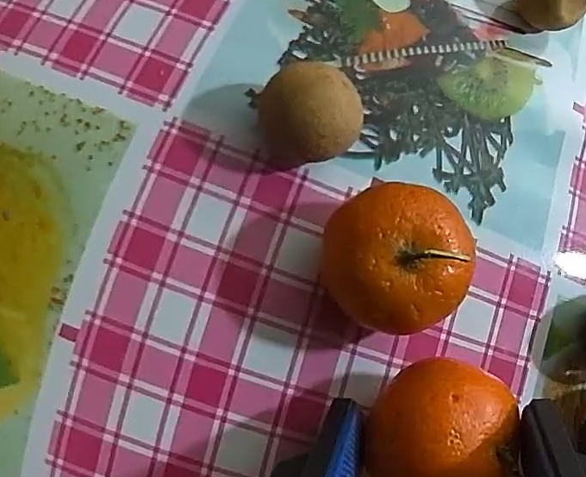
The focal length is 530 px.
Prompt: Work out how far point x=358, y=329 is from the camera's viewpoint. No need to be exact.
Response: 5 in

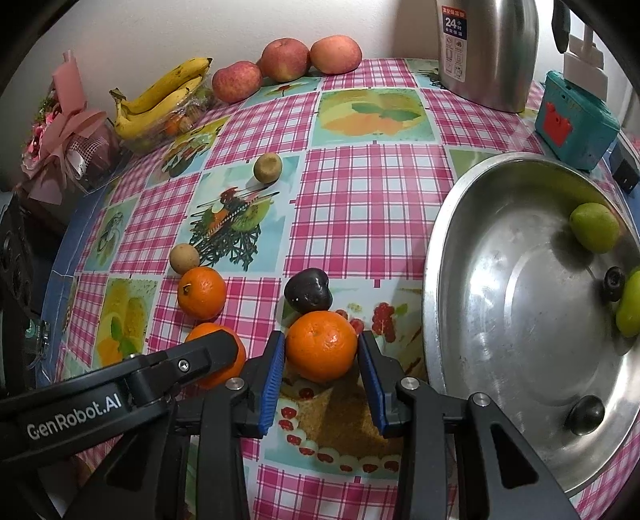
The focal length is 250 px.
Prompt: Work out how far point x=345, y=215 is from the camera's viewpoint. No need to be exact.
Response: 7 in

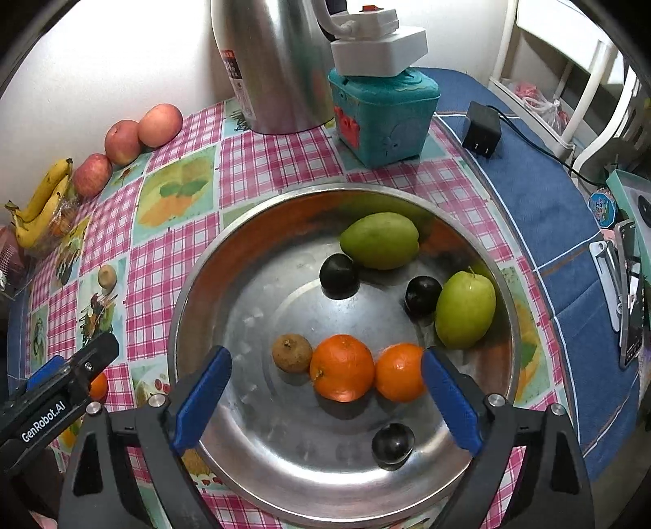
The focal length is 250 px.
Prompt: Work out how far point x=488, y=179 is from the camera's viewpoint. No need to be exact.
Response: 8 in

